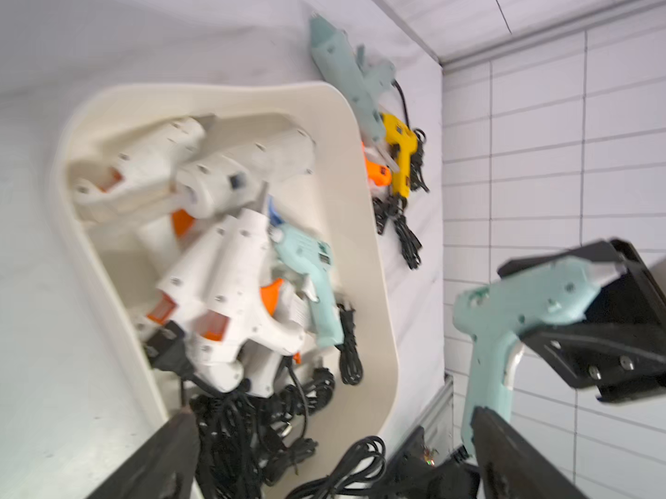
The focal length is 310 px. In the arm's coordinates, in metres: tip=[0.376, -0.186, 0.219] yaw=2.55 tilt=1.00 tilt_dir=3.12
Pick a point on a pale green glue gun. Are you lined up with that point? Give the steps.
Pale green glue gun: pixel (307, 255)
Spot straight below the gripper: (95, 323)
Error right in the image ≈ 0.157 m
Error up in the image ≈ 0.042 m
Image right, in the arm's axes = (cos(yaw), sin(yaw)) = (cos(2.55), sin(2.55)) = (-0.830, 0.558)
Image up, in the arm's axes = (-sin(yaw), cos(yaw)) = (-0.558, -0.830)
Move = error right * image right + error up * image up = 0.157 * (-0.830, 0.558) + 0.042 * (-0.558, -0.830) = (-0.154, 0.053) m
Goal = tip + move = (0.376, -0.186) + (-0.154, 0.053) = (0.222, -0.133) m
Distance to move = sqrt((-0.154)^2 + 0.053^2) = 0.163 m
Lined up (within 0.02 m)? 0.163 >= 0.02, so no
